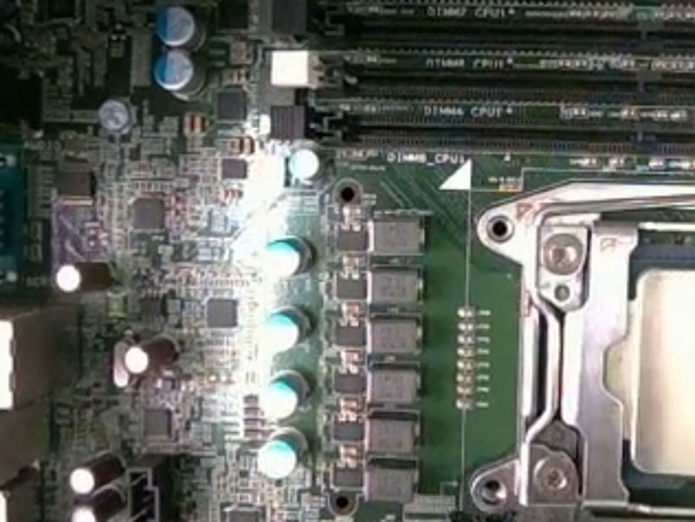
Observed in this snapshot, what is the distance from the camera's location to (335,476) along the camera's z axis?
191 millimetres

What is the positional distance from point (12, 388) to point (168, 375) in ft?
0.112

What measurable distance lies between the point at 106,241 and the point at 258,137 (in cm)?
4.1

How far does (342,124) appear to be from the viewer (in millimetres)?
177

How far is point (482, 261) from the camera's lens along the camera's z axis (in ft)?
0.603

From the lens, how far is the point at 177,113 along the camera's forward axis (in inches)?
7.58

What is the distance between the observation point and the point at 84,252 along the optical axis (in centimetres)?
19.7

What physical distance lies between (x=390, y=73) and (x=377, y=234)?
3.4 cm

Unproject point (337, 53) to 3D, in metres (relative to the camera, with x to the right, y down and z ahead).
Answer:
(-0.002, -0.042, 0.177)

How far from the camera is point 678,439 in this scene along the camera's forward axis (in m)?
0.172

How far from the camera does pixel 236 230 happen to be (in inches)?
7.55

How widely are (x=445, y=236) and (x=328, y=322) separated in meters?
0.031

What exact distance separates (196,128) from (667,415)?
116 mm

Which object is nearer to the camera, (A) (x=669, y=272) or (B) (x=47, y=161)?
(A) (x=669, y=272)

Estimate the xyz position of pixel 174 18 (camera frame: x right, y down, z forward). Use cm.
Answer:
(-3.5, -4.9, 18.2)

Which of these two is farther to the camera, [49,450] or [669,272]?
[49,450]

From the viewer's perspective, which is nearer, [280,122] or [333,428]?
[280,122]

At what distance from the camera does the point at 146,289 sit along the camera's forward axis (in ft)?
0.643

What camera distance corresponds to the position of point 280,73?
16.9 cm

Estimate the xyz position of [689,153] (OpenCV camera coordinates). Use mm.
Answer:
(71, -22, 175)

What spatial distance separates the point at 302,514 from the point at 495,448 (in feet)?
0.148
